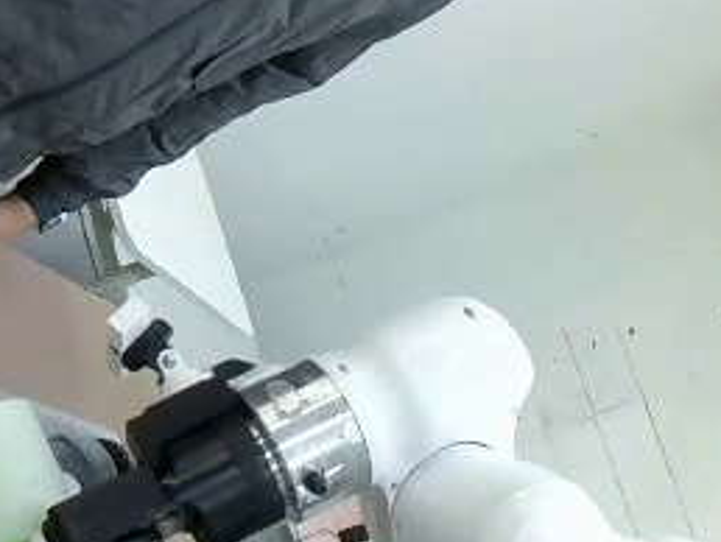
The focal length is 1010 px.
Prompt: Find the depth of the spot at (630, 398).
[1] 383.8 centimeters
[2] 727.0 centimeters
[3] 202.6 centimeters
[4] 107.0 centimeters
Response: 1

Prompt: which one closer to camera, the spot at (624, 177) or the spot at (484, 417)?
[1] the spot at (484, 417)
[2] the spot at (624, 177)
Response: 1

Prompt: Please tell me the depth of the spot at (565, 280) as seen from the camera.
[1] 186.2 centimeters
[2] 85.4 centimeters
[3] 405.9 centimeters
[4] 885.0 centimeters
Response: 3

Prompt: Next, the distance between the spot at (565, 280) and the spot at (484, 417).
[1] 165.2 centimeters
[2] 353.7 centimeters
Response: 2

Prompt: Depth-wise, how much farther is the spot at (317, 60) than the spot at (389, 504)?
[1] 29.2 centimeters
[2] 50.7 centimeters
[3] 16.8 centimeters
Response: 1

